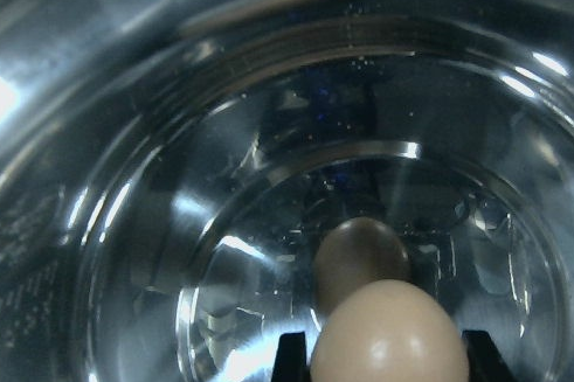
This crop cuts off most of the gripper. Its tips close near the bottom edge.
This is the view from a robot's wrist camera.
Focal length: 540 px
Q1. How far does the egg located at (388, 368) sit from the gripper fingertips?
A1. Close to 0.035 m.

